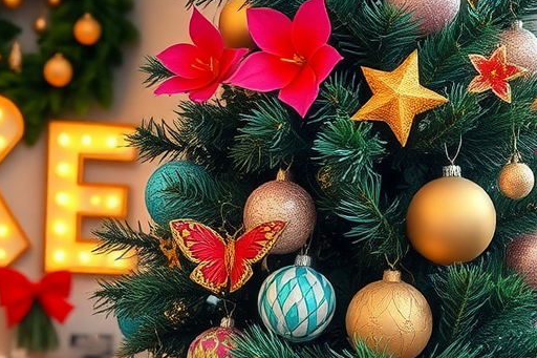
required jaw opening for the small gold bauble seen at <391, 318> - 6.9 centimetres
